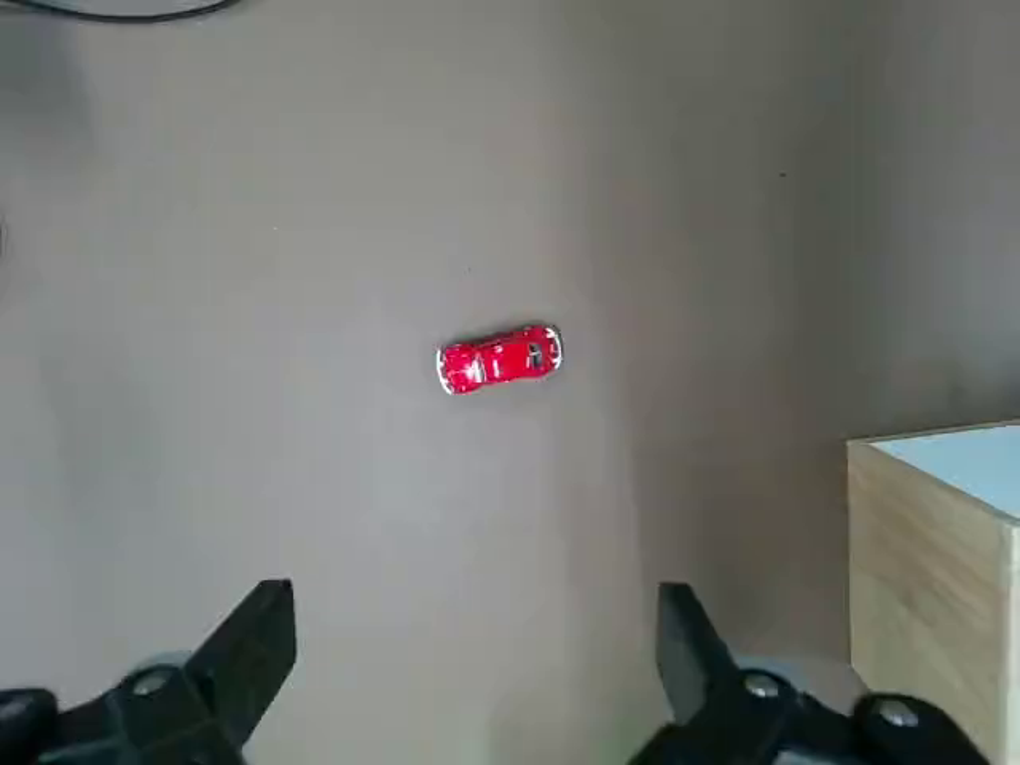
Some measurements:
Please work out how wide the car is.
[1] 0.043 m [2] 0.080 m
[1] 0.043 m

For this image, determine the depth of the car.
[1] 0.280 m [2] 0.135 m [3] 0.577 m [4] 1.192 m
[3] 0.577 m

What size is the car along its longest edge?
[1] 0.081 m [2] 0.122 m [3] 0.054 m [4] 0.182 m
[2] 0.122 m

